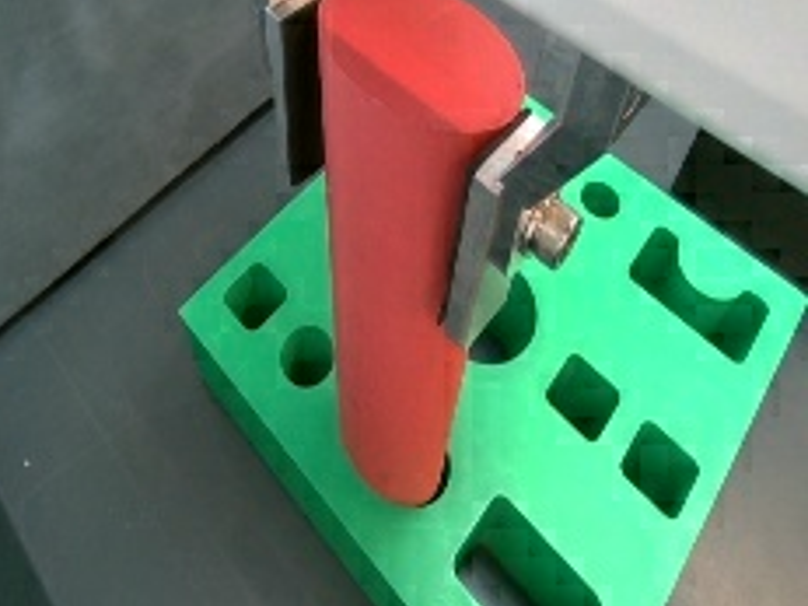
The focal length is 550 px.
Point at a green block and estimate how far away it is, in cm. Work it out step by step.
Pixel: (610, 404)
Endpoints: (344, 558), (739, 252)
Span in pixels = √((739 - 344)² + (558 - 252)²) = 500 px
Physical span ≈ 24.0 cm
Depth = focal length × physical span / span in pixels = 550 × 24.0 / 500 = 26.4 cm
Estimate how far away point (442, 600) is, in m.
0.218
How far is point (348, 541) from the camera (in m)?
0.240
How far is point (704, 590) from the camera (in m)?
0.264
